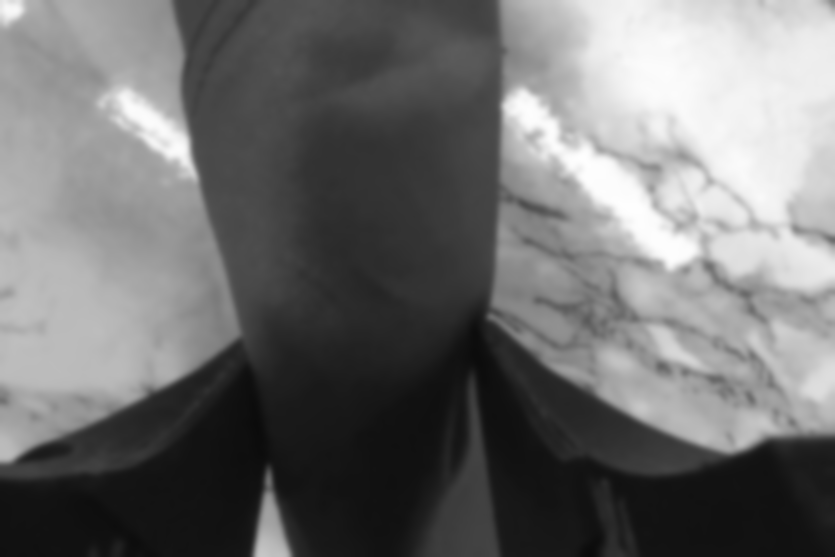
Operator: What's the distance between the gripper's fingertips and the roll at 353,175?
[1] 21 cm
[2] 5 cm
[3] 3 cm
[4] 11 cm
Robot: [2] 5 cm
